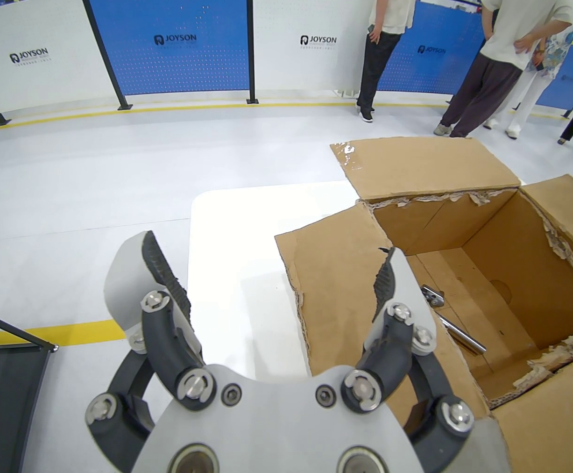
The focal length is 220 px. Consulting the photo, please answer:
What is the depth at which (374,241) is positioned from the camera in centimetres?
25.0

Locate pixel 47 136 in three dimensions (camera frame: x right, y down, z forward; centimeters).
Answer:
(-233.1, -98.2, 190.8)

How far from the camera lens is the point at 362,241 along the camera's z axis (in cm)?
25.3

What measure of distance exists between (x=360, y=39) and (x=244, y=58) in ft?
4.39

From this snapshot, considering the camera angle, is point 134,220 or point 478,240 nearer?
point 478,240

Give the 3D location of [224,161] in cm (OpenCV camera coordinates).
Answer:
(-51.7, -62.8, 183.3)

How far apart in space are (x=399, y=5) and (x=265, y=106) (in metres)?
1.53

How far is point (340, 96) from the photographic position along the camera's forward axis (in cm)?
294.6

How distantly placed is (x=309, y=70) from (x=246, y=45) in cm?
77.6

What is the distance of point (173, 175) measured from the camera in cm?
165.6

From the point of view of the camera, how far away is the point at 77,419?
0.71m

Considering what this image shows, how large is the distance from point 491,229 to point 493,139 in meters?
3.25

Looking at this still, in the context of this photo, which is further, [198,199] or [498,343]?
[198,199]

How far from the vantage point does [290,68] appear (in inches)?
100.76

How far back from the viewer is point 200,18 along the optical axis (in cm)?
204.4

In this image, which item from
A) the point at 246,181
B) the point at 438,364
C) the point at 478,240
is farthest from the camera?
the point at 246,181

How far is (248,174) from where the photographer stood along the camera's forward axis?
1.74m

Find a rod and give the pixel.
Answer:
(454,328)
